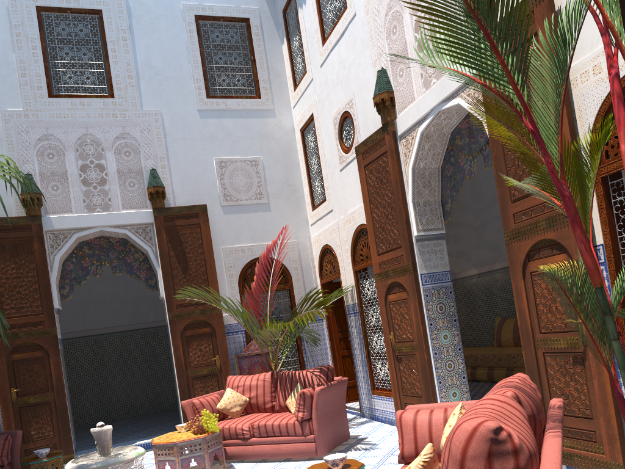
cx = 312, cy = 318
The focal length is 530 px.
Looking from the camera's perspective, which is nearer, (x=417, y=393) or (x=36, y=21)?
(x=417, y=393)

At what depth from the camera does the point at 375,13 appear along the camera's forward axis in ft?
14.1

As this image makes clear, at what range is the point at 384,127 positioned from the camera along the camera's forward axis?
14.0ft

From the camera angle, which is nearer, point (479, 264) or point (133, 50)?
point (133, 50)

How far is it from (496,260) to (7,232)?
218 inches

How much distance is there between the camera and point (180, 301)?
18.8 ft

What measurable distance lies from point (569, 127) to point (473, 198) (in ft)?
15.0

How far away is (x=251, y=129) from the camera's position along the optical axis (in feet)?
20.4

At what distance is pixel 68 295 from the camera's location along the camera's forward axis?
5.71 m

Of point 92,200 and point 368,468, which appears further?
point 92,200

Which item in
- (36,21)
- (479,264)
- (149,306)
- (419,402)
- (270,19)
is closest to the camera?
(419,402)

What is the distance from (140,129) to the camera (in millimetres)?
5798

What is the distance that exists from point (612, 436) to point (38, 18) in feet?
20.9

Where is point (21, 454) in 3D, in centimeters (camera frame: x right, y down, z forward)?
(-279, 130, 513)

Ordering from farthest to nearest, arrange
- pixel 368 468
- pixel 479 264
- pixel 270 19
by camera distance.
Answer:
pixel 479 264 > pixel 270 19 > pixel 368 468

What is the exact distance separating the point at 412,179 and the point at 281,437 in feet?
7.42

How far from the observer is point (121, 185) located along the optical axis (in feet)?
18.7

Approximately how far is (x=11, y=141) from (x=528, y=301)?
16.9 feet

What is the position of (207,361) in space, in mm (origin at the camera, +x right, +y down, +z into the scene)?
(-1138, 462, 5777)

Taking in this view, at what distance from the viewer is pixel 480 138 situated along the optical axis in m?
3.72

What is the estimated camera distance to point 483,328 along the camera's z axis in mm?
7222

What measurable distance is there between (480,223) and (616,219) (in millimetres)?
4522

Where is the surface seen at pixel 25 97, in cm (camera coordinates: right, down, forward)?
(-293, -226, 545)
